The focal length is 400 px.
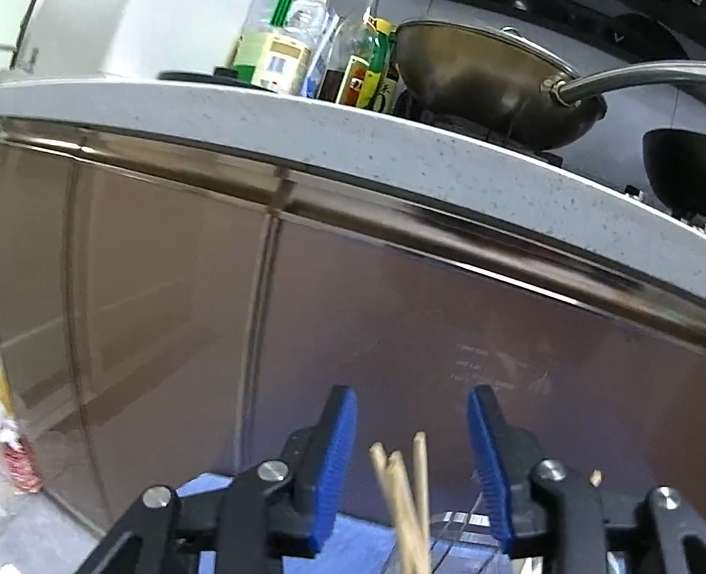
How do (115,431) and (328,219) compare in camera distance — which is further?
(115,431)

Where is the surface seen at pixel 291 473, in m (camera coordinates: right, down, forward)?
(-0.014, 0.040, 0.079)

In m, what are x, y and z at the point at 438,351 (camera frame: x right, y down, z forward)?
(0.060, 0.045, 0.273)

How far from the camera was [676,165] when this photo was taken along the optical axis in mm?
406

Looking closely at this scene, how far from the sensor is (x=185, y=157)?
0.943 feet

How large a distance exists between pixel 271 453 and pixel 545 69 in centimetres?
49.0

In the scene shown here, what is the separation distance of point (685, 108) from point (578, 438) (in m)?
0.82

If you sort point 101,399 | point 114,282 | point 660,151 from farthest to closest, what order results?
point 660,151 → point 101,399 → point 114,282

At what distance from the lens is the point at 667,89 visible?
582 mm

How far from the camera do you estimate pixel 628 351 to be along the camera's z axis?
0.771 ft

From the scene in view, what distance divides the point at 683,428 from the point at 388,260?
0.960 feet

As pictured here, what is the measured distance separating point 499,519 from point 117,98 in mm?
395

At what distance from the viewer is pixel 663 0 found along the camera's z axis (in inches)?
16.82

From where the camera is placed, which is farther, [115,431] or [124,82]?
[115,431]

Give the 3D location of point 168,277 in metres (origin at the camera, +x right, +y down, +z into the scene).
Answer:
(-0.161, -0.008, 0.319)

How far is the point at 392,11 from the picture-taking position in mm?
708

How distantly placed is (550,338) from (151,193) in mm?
338

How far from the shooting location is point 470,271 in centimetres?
25.3

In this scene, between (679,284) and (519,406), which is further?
(519,406)

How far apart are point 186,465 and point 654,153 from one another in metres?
0.76

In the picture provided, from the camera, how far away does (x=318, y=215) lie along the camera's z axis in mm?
270

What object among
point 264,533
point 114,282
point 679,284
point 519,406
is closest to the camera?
point 264,533

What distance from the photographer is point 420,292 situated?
0.27 meters
